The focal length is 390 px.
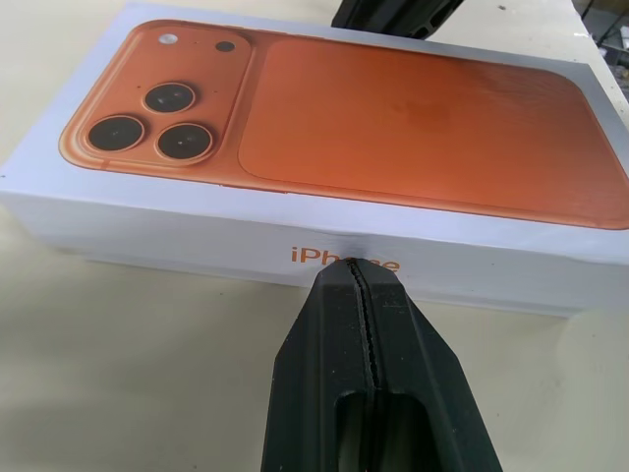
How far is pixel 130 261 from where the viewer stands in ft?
0.37

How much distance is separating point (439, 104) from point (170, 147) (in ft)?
0.27

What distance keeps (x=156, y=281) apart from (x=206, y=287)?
0.02 m

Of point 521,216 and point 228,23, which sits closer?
point 521,216

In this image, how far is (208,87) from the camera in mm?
116

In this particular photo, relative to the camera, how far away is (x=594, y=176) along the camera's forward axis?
0.11 m

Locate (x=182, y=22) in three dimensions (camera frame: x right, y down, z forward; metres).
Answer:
(-0.046, -0.076, 0.134)

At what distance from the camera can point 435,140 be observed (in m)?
0.11

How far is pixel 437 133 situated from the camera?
11.3cm

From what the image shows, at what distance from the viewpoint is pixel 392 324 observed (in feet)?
0.22

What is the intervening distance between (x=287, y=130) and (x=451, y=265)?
57mm

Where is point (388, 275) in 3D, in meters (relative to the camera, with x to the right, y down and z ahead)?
(0.016, 0.008, 0.085)

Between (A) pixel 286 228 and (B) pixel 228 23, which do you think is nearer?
(A) pixel 286 228

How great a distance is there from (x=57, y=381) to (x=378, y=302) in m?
0.09

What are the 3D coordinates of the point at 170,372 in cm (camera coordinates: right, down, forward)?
(-4.0, 3.7, 10.6)

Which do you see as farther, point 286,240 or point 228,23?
point 228,23

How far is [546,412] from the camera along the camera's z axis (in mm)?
111

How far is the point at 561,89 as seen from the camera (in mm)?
133

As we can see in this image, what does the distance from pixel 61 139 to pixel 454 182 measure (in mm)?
104

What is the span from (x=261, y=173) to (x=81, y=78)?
6.7cm

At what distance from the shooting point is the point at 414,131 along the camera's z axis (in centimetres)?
11.2
